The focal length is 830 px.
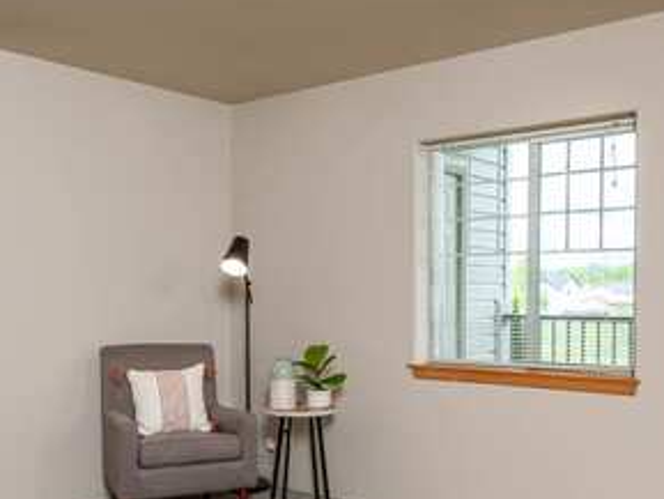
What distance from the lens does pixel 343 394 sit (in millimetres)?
4620

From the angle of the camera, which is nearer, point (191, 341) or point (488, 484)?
point (488, 484)

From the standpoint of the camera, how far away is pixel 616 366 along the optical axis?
12.0 ft

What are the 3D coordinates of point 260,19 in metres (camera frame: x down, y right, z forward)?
(-0.99, -0.30, 3.67)

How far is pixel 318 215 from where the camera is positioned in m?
4.79

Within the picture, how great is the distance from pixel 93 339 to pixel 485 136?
93.7 inches

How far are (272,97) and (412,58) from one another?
3.70 feet

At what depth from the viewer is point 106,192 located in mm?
4685

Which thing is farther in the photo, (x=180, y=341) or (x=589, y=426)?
(x=180, y=341)

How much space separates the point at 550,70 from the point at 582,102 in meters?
0.23

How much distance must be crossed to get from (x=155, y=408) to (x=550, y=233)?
2.19 m

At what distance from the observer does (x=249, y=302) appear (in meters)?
5.03

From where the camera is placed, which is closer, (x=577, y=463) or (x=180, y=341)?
(x=577, y=463)

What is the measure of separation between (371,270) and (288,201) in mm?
752

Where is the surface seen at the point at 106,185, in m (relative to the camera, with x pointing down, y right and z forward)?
(-0.35, -1.24, 4.68)

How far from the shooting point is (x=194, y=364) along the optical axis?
459 cm

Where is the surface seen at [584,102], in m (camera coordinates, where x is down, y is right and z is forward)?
(-0.66, 1.14, 3.69)

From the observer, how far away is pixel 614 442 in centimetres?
351

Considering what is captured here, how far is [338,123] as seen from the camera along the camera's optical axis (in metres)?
4.70

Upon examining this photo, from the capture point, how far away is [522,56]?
3.93 metres

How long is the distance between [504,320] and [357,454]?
3.60ft

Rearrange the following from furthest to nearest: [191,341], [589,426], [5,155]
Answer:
[191,341]
[5,155]
[589,426]

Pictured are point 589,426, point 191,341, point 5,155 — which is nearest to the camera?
point 589,426
